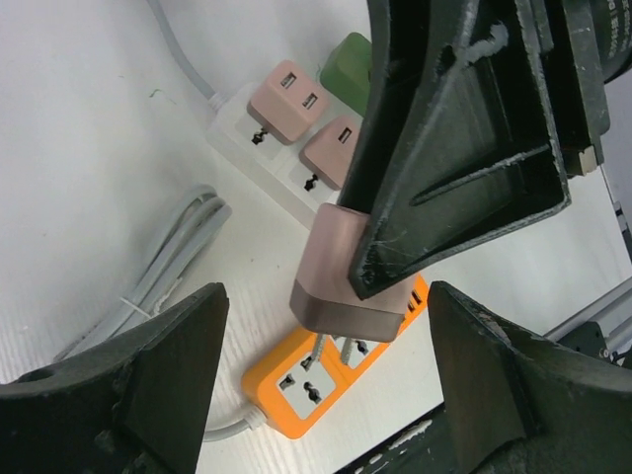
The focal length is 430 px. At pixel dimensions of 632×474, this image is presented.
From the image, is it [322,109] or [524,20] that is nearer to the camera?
[524,20]

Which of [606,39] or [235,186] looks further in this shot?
[235,186]

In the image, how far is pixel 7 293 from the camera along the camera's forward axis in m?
0.25

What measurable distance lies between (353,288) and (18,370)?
0.22 meters

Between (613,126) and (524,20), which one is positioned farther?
(613,126)

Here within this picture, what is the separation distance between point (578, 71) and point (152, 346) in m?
0.15

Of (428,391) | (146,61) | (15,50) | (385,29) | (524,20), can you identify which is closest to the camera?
(524,20)

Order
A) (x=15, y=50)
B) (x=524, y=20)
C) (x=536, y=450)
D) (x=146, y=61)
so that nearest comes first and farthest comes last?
(x=536, y=450), (x=524, y=20), (x=15, y=50), (x=146, y=61)

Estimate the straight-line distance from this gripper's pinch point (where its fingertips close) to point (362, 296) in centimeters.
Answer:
1.3

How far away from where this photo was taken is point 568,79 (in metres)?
0.14

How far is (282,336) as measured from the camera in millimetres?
318

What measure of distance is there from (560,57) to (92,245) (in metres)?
0.27

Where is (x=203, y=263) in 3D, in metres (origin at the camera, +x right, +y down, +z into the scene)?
(-0.078, 0.018, 0.302)

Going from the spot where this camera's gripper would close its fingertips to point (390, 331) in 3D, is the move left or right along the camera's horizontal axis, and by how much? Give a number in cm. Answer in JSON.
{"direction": "right", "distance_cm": 2.5}

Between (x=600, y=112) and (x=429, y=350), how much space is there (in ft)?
0.90

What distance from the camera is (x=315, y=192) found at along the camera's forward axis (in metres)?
0.31

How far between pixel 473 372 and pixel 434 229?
0.202ft

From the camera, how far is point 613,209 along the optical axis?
531 millimetres

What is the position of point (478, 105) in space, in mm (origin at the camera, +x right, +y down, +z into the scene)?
(55, -44, 141)

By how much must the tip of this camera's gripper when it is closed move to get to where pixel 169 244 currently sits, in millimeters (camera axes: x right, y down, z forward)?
(-89, -15, 102)

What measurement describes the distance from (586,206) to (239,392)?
1.505 ft

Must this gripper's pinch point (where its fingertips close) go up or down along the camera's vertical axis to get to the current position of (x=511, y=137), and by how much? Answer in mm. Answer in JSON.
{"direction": "up", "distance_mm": 54}

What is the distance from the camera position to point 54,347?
25.7cm

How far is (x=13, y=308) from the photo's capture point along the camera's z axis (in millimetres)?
252

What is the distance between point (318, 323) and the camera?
0.15 meters

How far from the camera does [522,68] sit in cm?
12.9

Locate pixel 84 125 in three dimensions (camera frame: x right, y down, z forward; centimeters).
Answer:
(-15.1, -7.2, 28.2)
